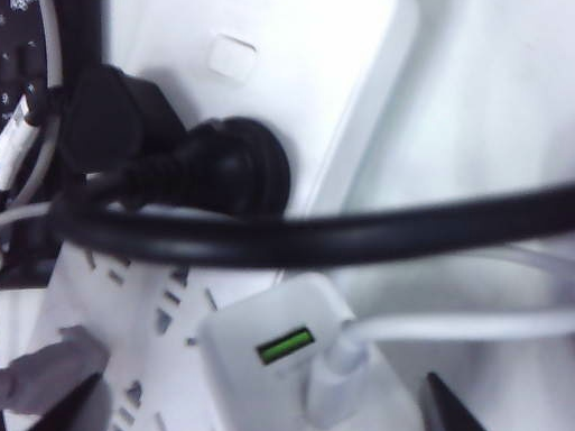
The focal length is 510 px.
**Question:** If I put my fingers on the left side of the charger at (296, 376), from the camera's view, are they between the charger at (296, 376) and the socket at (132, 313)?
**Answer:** Yes

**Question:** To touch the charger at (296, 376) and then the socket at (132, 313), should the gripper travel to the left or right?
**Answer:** Left

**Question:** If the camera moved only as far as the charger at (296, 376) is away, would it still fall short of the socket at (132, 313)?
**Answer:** Yes

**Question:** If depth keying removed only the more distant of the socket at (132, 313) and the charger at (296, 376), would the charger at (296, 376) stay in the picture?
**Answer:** Yes

